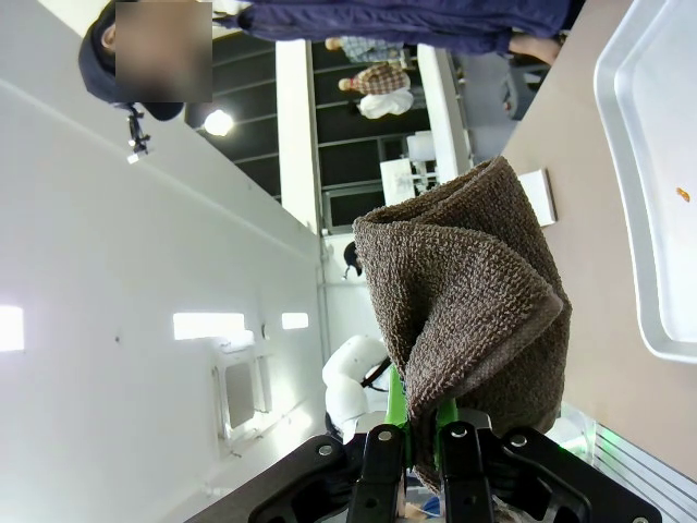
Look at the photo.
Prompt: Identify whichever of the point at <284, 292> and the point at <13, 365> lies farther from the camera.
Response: the point at <284, 292>

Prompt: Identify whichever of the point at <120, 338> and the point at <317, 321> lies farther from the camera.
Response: the point at <317, 321>

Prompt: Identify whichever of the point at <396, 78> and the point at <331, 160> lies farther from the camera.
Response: the point at <331, 160>

